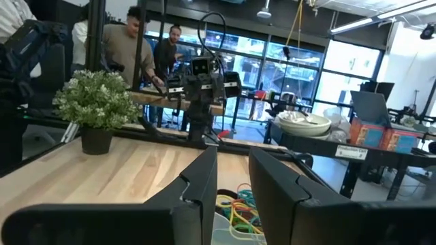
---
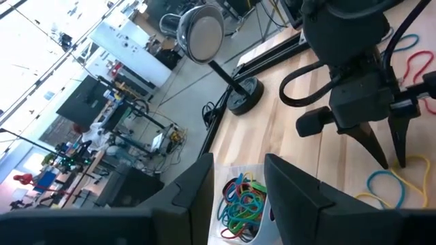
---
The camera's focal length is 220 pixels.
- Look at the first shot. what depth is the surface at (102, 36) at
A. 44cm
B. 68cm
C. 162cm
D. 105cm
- B
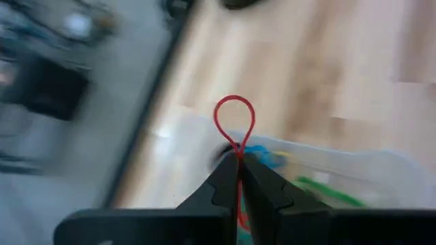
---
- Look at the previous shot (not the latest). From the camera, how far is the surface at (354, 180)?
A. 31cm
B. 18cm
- A
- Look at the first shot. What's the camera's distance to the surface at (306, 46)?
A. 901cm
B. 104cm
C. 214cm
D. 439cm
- D
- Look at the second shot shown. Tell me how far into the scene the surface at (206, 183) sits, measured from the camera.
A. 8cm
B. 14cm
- A
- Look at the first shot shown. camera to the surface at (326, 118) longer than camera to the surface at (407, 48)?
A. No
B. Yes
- A
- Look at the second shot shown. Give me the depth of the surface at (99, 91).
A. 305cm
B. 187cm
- A
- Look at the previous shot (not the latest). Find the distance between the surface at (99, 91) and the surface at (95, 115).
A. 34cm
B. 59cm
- A
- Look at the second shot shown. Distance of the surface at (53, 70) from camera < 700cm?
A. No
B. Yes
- B
